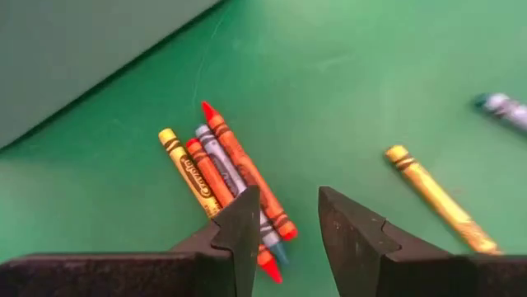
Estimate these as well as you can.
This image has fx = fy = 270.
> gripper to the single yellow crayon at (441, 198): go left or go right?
right
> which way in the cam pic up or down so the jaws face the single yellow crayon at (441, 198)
down
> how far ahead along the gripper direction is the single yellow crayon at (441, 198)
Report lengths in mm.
24 mm
